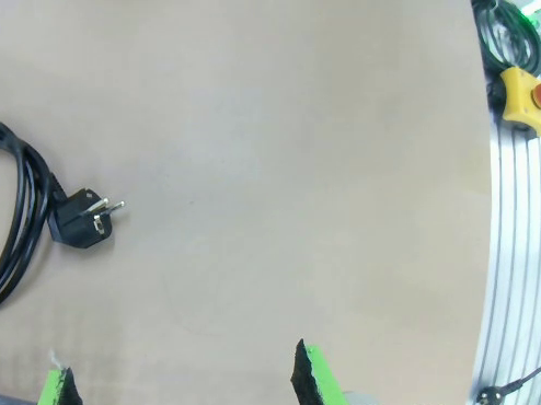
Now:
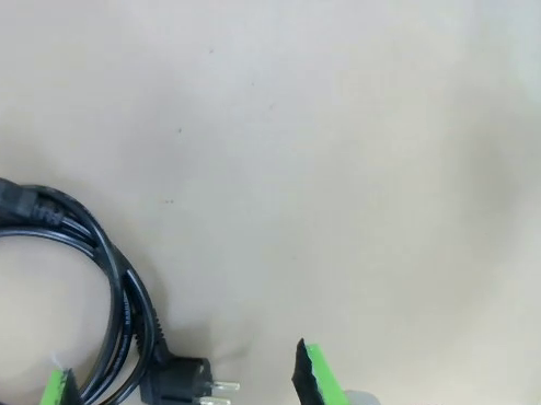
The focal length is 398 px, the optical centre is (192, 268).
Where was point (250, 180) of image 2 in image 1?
[98, 73]
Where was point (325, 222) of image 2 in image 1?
[157, 79]
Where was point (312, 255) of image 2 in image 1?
[155, 102]
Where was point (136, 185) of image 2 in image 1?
[30, 103]
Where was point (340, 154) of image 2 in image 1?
[153, 38]
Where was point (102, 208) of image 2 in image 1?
[12, 124]
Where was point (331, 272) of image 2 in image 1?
[174, 108]
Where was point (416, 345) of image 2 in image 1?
[282, 145]
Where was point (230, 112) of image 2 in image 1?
[77, 43]
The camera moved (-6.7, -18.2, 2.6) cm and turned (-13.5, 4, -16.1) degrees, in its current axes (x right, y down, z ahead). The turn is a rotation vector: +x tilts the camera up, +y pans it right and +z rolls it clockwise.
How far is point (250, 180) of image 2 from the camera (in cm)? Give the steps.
Match in image 1: (98, 73)
Lens distortion: too large to triangulate
Depth ≈ 20.4 cm
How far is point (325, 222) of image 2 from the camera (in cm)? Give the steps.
Match in image 1: (157, 79)
Lens distortion: too large to triangulate
Depth ≈ 20.9 cm
